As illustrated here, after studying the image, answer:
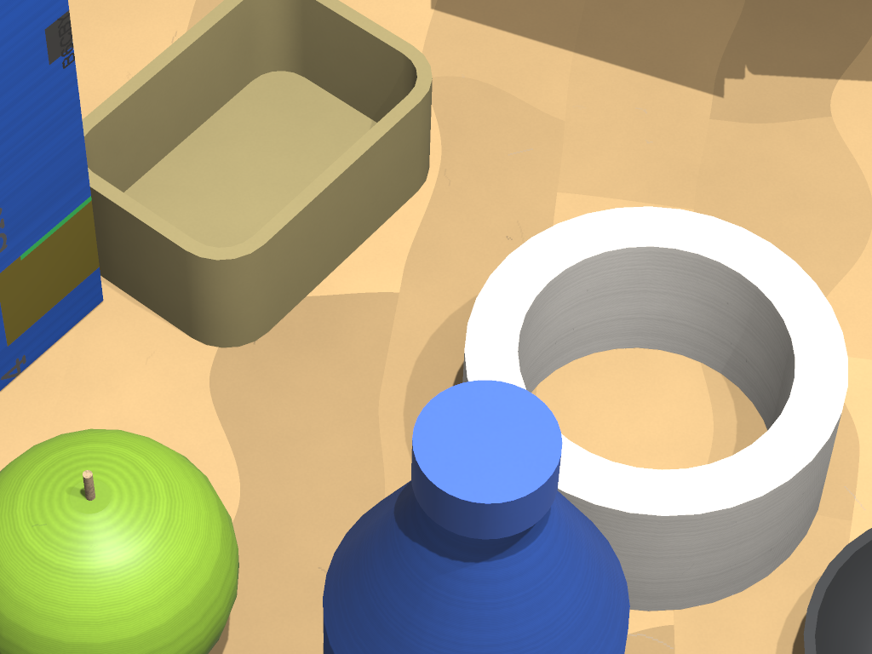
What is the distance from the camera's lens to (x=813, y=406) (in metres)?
0.752

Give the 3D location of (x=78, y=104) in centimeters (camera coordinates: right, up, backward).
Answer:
(-9.7, 6.1, -75.7)

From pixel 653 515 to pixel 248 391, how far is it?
141mm

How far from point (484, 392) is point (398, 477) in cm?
23.3

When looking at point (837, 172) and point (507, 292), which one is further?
point (837, 172)

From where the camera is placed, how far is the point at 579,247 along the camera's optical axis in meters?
0.783

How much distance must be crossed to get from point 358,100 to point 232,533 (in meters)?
0.188

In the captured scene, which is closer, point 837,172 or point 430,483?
point 430,483

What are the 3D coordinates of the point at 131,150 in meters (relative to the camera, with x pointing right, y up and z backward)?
(-0.092, 0.053, -0.840)

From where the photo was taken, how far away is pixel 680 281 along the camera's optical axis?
79.5 centimetres

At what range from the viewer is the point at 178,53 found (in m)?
0.833

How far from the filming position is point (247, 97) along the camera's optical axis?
2.869ft

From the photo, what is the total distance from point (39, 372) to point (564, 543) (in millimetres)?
277

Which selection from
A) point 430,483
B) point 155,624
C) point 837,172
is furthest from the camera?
point 837,172

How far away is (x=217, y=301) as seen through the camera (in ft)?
2.628

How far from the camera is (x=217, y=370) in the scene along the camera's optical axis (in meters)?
0.814

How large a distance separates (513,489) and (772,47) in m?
0.381

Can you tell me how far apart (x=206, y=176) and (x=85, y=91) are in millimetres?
55

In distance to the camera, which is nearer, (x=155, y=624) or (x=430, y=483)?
(x=430, y=483)

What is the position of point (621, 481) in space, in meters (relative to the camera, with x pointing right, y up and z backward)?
(0.049, -0.041, -0.736)

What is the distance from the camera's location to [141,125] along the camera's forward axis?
83.7 centimetres

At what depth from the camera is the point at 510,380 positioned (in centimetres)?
75.5

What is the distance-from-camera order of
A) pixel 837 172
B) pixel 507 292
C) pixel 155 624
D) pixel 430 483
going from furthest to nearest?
1. pixel 837 172
2. pixel 507 292
3. pixel 155 624
4. pixel 430 483
